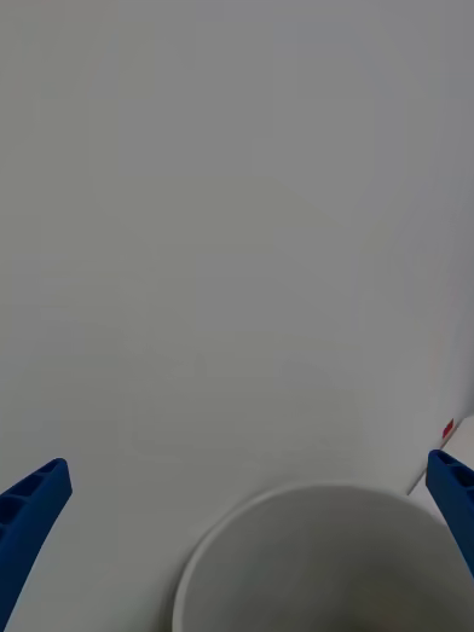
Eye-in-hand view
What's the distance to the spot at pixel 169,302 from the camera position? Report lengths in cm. Approximately 28.6cm.
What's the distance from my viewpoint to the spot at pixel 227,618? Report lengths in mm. Approximately 345mm.
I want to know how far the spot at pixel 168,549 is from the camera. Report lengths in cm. Approximately 32.2cm.
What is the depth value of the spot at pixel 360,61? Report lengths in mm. Approximately 376mm.
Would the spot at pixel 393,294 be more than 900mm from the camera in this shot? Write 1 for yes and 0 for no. 0
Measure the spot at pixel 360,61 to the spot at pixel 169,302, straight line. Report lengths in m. Approximately 0.254m.
